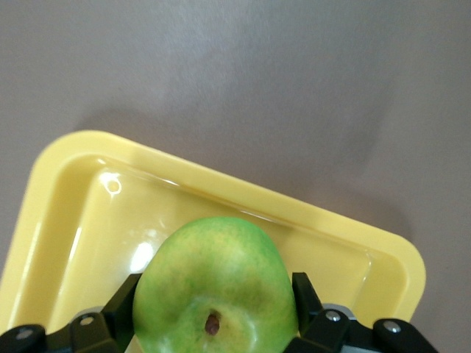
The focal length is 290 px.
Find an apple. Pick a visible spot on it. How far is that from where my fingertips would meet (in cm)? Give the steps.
Where the fingertips would meet: at (218, 281), depth ≈ 16.4 cm
Apple: at (217, 282), depth ≈ 12.5 cm
Ahead = object depth - fingertip depth = 12.5 - 16.4 = -3.9 cm
Right of the fingertips ≈ 0.2 cm
Down from the fingertips ≈ -1.4 cm
Straight-line distance = sqrt(ahead^2 + right^2 + down^2) = sqrt((-3.9)^2 + 0.2^2 + (-1.4)^2) = 4.1 cm
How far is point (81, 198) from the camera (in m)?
0.188
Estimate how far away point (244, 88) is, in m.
0.192
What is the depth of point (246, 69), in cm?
19.1
